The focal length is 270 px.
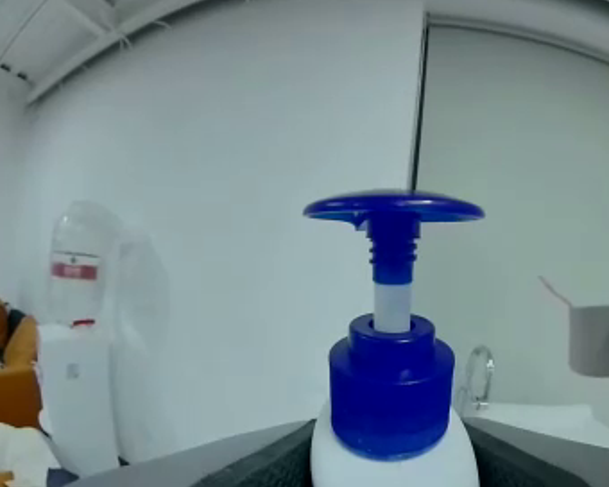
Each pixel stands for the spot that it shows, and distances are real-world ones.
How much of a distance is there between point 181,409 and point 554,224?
172.9cm

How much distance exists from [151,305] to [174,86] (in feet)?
3.707

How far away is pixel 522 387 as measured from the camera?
2.250 feet

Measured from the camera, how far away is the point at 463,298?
2.771 ft

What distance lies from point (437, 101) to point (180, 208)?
120.5cm

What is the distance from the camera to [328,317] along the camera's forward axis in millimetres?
878

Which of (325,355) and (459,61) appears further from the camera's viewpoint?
(459,61)

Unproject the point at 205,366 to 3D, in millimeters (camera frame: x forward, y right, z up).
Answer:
(1028, -417, -472)

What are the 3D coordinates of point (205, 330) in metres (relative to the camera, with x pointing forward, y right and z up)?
(1.052, -0.404, -0.330)

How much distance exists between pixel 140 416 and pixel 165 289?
661 millimetres

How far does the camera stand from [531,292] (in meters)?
0.754

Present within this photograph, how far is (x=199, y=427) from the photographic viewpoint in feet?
3.281

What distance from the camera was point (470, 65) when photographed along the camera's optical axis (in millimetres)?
1032

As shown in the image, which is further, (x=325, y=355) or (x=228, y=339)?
(x=228, y=339)

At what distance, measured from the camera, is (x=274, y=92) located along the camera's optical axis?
3.768ft

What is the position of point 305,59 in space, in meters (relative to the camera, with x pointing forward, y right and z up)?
(1.133, -0.031, 0.809)

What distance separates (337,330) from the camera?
85.8 cm

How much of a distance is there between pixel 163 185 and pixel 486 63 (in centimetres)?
159.8

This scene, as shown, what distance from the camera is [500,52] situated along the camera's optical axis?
0.992 meters

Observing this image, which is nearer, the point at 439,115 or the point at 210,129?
the point at 439,115

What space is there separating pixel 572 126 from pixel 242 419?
1.876 m
